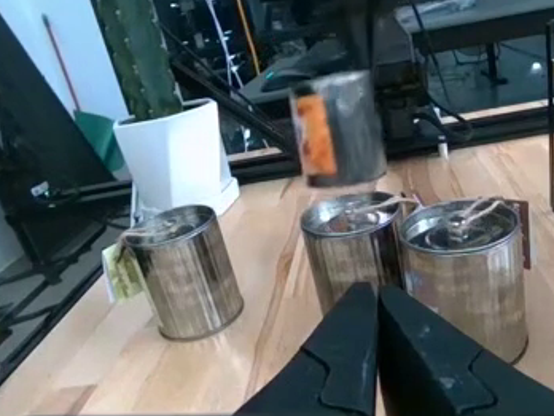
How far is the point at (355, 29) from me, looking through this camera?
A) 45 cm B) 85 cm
A
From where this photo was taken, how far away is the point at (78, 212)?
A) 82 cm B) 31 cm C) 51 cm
A
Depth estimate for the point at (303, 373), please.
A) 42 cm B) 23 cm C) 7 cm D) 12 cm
C
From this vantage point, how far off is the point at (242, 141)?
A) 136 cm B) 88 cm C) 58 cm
B
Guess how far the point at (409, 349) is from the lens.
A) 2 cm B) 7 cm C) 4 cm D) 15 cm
B
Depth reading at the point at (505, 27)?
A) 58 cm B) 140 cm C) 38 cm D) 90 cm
D
